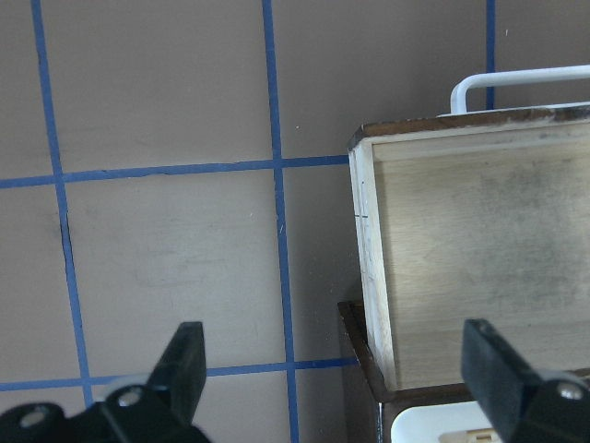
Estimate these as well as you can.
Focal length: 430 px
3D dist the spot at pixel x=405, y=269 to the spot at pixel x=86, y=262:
0.35 meters.
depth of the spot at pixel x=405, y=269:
0.37 meters.
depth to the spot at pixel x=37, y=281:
0.48 meters.
